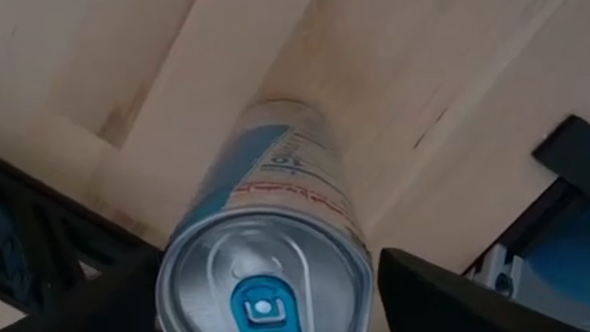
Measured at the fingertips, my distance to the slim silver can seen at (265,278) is 1.2 centimetres.
